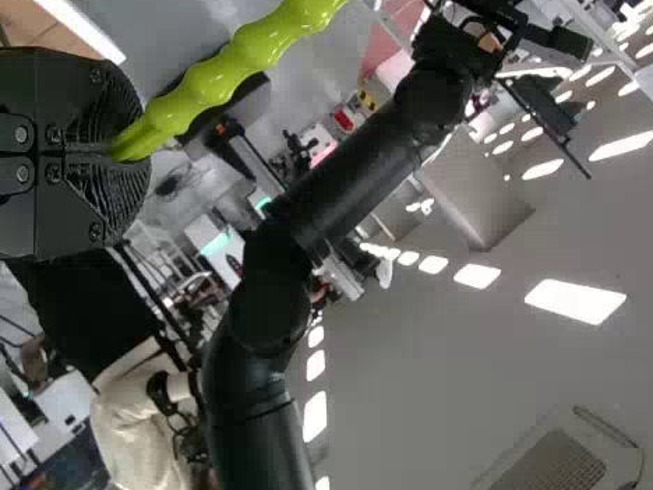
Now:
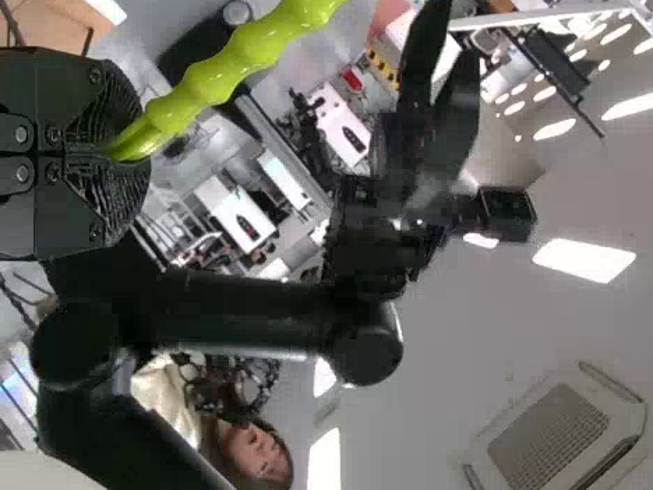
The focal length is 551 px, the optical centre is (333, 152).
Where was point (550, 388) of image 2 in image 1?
[546, 432]
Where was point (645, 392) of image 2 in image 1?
[638, 437]
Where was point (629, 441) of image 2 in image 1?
[627, 488]
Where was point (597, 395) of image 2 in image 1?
[593, 440]
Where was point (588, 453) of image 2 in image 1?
out of view
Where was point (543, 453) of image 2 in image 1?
out of view
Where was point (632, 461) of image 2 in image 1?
out of view
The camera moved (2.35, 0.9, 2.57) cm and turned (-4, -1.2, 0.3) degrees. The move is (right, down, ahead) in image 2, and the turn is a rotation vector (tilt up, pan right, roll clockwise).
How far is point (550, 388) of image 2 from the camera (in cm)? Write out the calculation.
In image 1: (546, 432)
Lens distortion: small
Corrected for the turn = (546, 432) rotated by (4, 1.2, -0.3) degrees = (554, 386)
Shift in x = 554 − 550 = 4 px, too small to triangulate
Depth by eye ≈ 287.6 cm
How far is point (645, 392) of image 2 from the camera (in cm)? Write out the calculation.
In image 1: (638, 437)
Lens distortion: small
Corrected for the turn = (638, 437) rotated by (4, 1.2, -0.3) degrees = (644, 391)
Shift in x = 644 − 645 = -1 px, too small to triangulate
Depth by eye ≈ 239.4 cm
